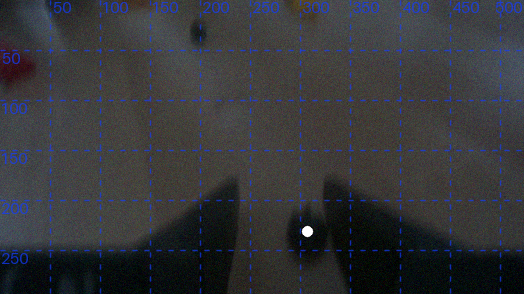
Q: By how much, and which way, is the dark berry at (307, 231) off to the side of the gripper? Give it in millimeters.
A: 5 mm right.
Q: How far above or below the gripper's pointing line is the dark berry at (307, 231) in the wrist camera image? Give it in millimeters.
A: 4 mm down.
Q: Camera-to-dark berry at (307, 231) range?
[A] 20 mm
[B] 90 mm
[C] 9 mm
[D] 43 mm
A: [B] 90 mm
